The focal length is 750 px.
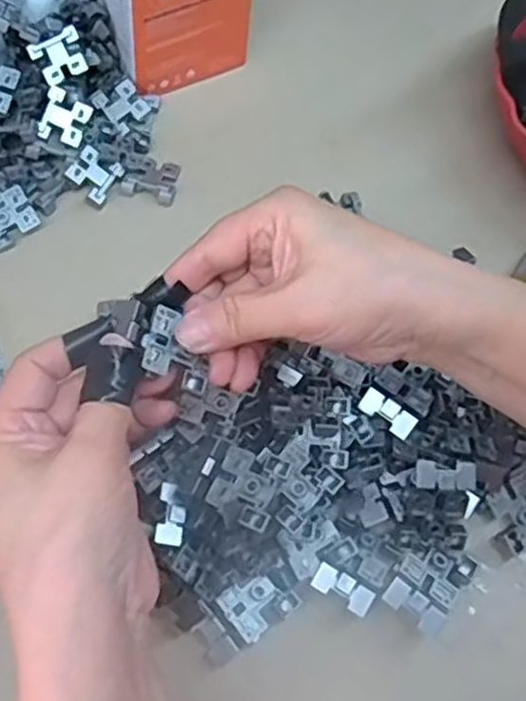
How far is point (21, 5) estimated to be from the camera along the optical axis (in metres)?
0.45

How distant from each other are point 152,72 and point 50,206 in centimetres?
11.5

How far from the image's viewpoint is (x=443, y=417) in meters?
0.38

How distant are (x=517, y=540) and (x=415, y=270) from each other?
166 mm

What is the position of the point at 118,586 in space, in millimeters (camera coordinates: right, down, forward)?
(-49, 79, 258)

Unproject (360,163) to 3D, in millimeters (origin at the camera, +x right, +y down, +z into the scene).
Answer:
(64, -124, 490)

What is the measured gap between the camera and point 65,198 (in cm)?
44.5

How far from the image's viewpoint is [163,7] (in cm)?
42.7

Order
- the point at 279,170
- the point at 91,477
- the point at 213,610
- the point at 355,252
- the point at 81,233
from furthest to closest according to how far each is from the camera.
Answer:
1. the point at 279,170
2. the point at 81,233
3. the point at 213,610
4. the point at 355,252
5. the point at 91,477

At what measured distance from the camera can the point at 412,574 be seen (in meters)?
0.36

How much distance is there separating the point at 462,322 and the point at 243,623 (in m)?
0.17

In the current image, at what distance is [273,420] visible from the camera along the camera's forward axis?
346 millimetres

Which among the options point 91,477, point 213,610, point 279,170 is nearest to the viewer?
point 91,477

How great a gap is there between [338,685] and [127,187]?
0.959 ft

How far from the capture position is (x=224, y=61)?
499 mm

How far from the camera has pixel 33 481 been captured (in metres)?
0.26

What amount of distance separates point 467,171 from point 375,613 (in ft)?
0.93

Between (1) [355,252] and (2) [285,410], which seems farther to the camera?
(2) [285,410]

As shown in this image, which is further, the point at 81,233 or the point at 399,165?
the point at 399,165

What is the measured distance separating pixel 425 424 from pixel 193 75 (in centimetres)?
27.8

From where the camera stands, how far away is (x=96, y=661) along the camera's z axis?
0.821 feet

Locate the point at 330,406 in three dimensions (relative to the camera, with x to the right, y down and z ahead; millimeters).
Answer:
(31, 25, 360)

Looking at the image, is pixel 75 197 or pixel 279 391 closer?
pixel 279 391
